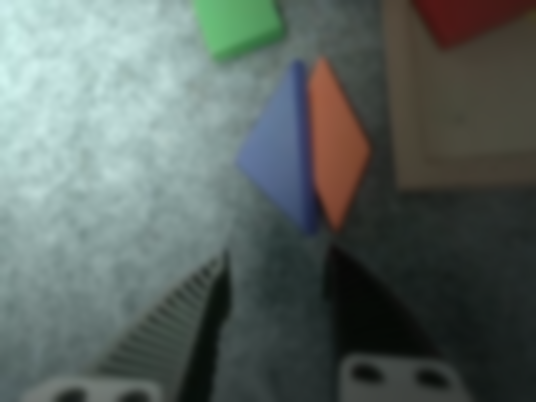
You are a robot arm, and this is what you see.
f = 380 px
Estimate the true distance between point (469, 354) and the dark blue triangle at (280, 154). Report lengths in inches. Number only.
4
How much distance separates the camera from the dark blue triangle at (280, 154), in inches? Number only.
6
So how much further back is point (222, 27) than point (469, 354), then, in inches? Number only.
1
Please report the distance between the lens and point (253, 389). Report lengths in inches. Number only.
6
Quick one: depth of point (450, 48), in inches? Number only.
6
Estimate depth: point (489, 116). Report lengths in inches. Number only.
6
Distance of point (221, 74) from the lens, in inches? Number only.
7
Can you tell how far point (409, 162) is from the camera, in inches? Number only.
6
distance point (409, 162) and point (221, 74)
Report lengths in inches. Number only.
3
